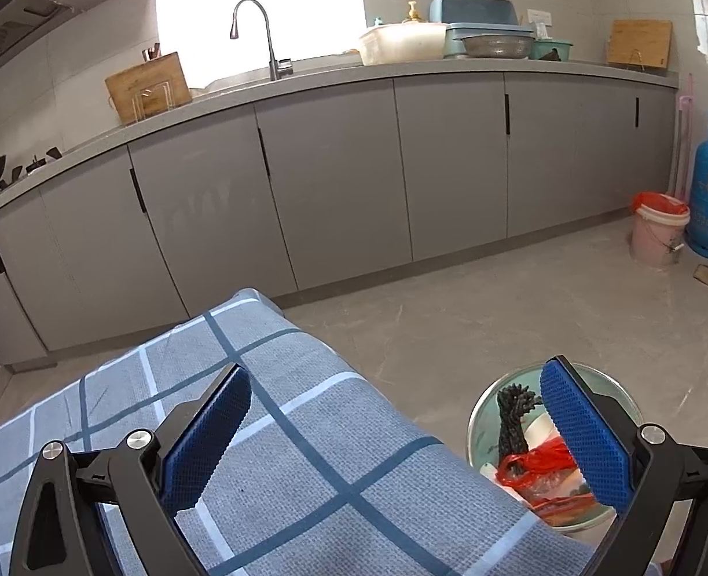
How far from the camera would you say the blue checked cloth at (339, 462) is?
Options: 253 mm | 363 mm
253 mm
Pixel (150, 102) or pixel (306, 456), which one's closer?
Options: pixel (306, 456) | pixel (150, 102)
pixel (306, 456)
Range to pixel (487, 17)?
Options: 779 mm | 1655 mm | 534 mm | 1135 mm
1135 mm
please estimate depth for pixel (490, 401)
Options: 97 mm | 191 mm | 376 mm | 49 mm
376 mm
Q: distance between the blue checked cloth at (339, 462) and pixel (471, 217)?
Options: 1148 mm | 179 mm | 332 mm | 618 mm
1148 mm
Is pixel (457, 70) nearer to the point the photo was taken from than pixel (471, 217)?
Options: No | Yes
Yes
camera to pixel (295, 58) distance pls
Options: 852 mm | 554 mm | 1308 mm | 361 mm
1308 mm
